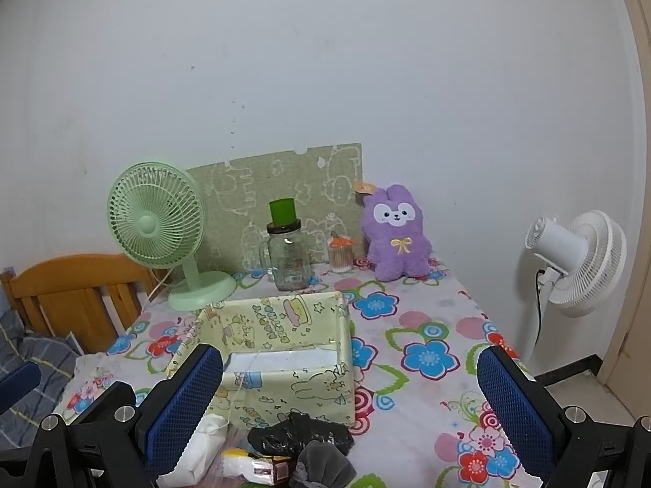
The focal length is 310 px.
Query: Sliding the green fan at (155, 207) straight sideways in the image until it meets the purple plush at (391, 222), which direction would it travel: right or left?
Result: right
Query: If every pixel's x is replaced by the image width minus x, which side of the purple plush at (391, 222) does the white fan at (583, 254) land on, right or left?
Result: left
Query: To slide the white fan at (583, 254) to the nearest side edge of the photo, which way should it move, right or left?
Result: right
